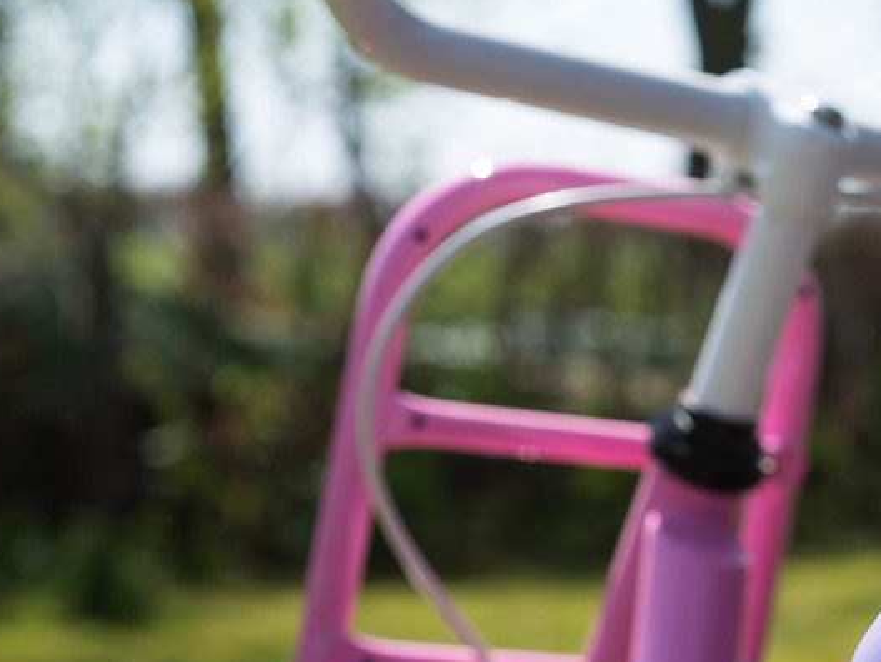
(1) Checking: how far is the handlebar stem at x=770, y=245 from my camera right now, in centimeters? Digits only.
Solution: 98.5
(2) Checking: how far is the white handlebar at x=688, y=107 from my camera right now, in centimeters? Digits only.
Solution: 97.7
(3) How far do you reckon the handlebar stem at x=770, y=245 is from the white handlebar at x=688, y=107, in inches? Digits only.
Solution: 2.0
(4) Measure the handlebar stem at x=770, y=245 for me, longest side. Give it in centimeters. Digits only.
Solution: 10.4
